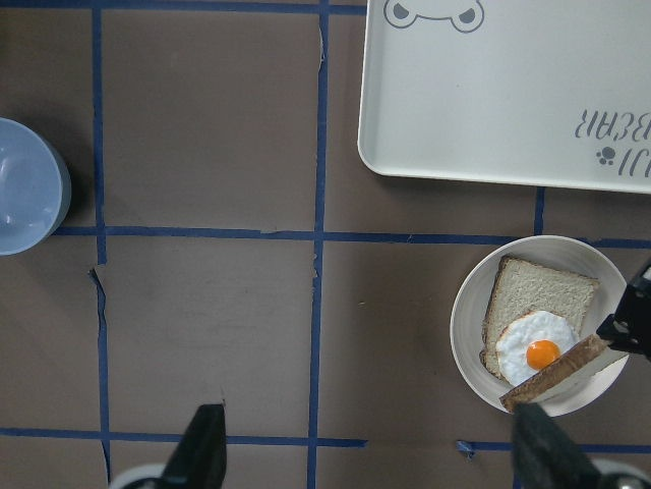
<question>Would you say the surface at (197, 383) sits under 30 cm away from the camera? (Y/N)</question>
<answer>N</answer>
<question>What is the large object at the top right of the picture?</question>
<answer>It is a white tray with rounded corners and printed drawings and lettering on it.</answer>
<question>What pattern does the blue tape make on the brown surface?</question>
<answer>The blue tape forms a grid of rectangles on the brown surface.</answer>
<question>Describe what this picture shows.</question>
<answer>A robot gripper is over a brown surface marked with blue tape, with a white dish holding bread and a fried egg on the right, a white tray at the top right and a light blue bowl at the left edge.</answer>
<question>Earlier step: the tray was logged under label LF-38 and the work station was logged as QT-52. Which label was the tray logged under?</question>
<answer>The tray was logged under label LF-38.</answer>
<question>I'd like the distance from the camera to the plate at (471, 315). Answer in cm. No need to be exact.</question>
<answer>52 cm</answer>
